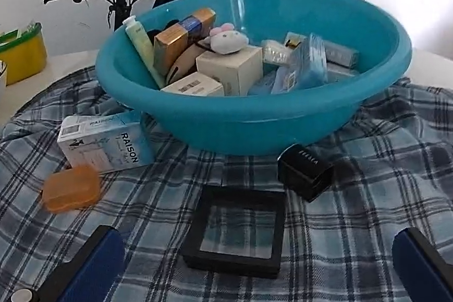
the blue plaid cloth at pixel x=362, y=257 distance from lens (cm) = 22
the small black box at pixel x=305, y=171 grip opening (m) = 0.05
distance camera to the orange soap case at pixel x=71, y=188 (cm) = 27
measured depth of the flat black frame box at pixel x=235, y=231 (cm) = 25
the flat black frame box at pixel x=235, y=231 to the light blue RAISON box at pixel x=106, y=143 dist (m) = 0.15
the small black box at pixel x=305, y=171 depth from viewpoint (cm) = 26
